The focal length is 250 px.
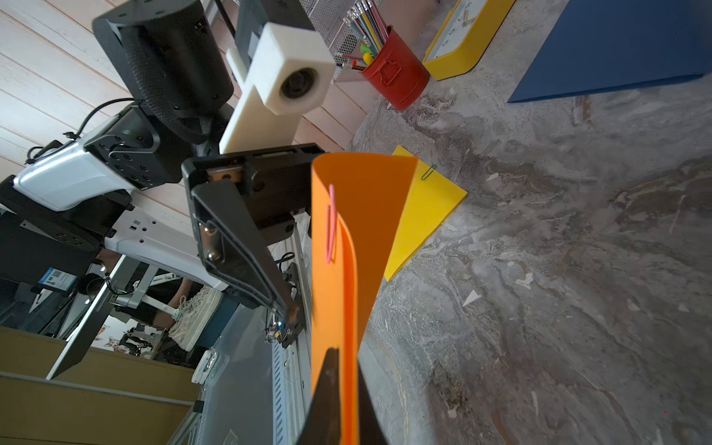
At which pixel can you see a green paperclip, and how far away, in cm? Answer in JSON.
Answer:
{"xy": [428, 172], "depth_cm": 38.1}

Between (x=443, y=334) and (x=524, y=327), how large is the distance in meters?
0.074

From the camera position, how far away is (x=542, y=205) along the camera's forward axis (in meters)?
0.230

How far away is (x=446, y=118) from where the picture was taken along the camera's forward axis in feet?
1.319

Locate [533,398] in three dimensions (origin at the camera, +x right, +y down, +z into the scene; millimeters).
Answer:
(139, 121, 179)

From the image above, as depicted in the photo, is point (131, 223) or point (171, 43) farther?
point (131, 223)

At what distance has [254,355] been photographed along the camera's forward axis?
613 millimetres

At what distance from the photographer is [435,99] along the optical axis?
45.4 centimetres

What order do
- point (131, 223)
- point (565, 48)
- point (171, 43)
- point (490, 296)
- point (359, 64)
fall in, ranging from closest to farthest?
1. point (171, 43)
2. point (490, 296)
3. point (565, 48)
4. point (131, 223)
5. point (359, 64)

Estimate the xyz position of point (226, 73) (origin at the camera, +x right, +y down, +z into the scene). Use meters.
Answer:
(-0.084, -0.100, 0.182)

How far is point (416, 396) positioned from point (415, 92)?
48.4 centimetres

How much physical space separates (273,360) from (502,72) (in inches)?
24.26

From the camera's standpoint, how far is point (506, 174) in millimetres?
274

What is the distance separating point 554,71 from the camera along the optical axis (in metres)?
0.278

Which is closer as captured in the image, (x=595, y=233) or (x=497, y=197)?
(x=595, y=233)

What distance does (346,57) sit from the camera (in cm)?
53.5

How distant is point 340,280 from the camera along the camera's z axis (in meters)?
0.090

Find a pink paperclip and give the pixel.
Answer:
[329,224]

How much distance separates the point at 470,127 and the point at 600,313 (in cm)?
25.5
